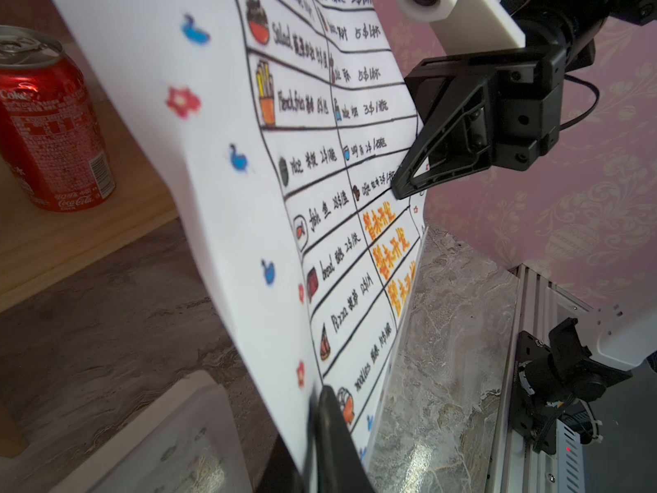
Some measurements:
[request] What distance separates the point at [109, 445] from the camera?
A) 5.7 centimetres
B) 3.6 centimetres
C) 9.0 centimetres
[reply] C
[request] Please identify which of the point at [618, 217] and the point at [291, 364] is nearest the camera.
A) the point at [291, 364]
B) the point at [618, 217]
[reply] A
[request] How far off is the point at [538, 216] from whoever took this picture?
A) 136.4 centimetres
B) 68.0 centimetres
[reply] B
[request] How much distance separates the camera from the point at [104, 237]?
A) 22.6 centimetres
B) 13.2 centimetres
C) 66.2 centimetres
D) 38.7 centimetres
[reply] A
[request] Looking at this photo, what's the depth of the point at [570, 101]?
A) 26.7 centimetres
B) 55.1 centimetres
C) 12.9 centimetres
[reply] B
